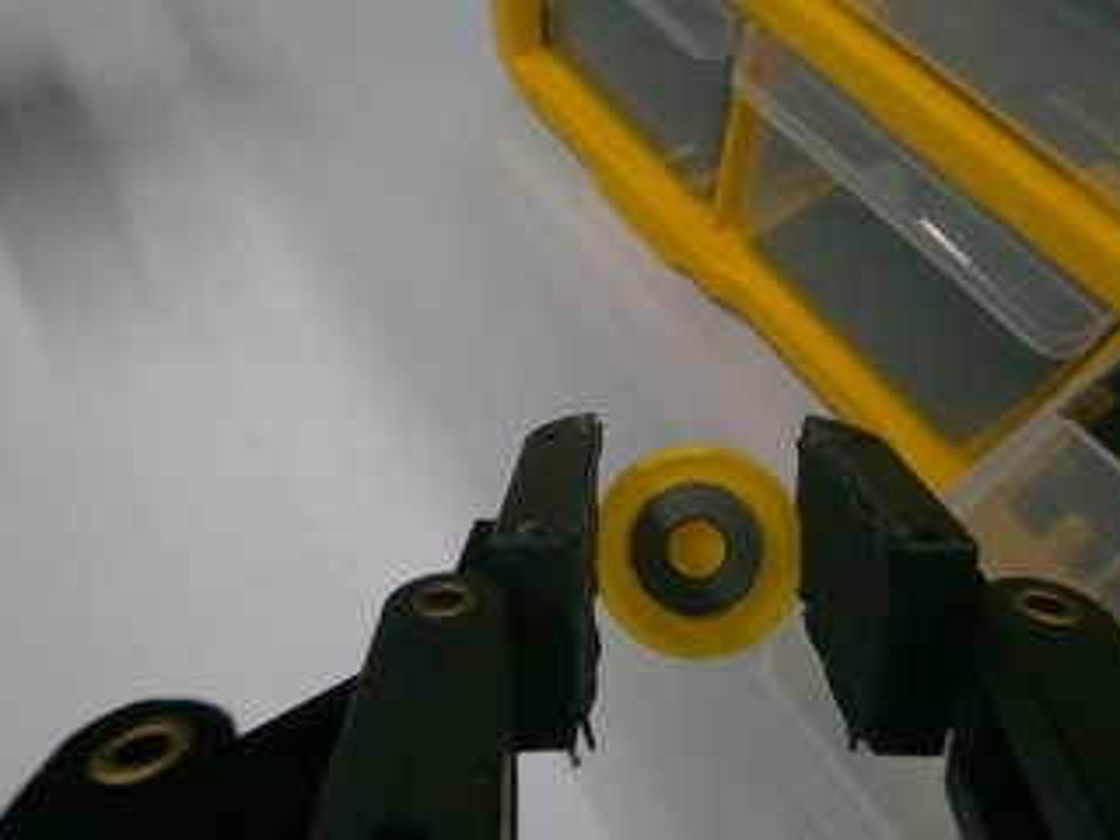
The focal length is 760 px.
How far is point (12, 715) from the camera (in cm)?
21.3
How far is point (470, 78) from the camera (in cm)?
34.6
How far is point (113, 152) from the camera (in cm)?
31.8
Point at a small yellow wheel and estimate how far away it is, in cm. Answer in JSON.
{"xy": [698, 519], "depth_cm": 8.8}
